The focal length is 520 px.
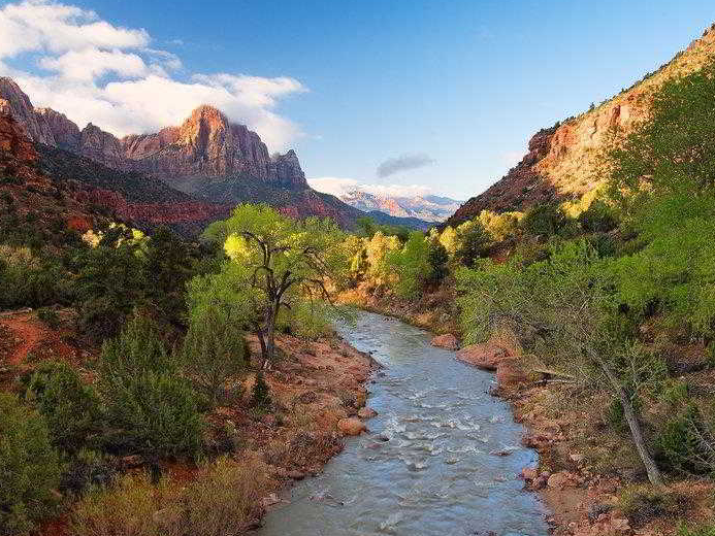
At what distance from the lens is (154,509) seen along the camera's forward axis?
12846 millimetres

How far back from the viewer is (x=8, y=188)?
57.4 m

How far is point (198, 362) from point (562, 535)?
1405cm

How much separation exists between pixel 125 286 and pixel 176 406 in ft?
34.8

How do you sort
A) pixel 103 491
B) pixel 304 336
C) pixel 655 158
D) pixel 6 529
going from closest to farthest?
pixel 6 529 < pixel 103 491 < pixel 655 158 < pixel 304 336

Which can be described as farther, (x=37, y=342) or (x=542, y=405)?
(x=542, y=405)

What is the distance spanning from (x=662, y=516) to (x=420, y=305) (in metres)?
51.6

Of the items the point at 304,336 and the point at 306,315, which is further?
the point at 304,336

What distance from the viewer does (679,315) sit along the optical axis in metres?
24.7

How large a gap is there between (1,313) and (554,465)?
23867mm

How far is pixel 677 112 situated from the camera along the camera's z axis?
2098 cm

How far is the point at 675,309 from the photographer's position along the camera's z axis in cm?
2389

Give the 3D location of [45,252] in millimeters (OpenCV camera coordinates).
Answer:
(-23151, -1181, 38226)

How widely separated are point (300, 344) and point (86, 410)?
937 inches

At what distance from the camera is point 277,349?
111 ft

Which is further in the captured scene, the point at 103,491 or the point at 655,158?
the point at 655,158

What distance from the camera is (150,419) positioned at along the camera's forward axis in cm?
1525

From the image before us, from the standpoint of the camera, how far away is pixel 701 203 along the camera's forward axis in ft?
69.3

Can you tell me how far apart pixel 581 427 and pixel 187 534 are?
1622 centimetres

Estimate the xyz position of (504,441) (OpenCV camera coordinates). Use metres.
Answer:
(6.26, 7.44, 22.68)

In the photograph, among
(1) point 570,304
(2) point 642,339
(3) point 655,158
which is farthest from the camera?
(2) point 642,339

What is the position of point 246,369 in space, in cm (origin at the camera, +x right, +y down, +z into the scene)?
(-560, 510, 2616)

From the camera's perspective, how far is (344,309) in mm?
33585
